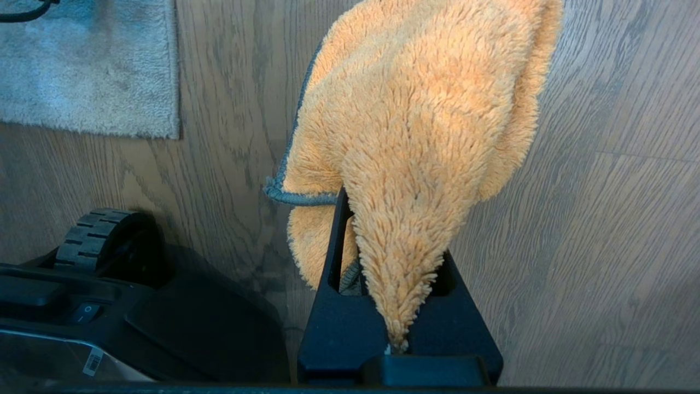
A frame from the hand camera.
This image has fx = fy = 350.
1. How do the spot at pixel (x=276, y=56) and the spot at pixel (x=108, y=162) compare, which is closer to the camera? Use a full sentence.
Depth-wise, of the spot at pixel (x=276, y=56) and the spot at pixel (x=108, y=162), the nearer is the spot at pixel (x=276, y=56).
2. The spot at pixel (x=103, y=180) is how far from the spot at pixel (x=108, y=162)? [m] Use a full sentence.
The Euclidean distance from the spot at pixel (x=108, y=162) to the spot at pixel (x=103, y=180) measures 0.032 m.
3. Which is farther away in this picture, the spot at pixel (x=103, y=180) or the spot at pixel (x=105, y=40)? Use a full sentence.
Of the spot at pixel (x=103, y=180) and the spot at pixel (x=105, y=40), the more distant from the viewpoint is the spot at pixel (x=103, y=180).
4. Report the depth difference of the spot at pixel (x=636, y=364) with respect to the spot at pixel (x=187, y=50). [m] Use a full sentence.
In this image, the spot at pixel (x=636, y=364) is behind the spot at pixel (x=187, y=50) by roughly 0.170 m.
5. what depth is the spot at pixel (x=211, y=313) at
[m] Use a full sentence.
Relative to the camera, the spot at pixel (x=211, y=313) sits at a depth of 0.465 m.
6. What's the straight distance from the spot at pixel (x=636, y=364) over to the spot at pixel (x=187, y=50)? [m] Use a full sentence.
The segment joining the spot at pixel (x=636, y=364) and the spot at pixel (x=187, y=50) has a length of 0.852 m.
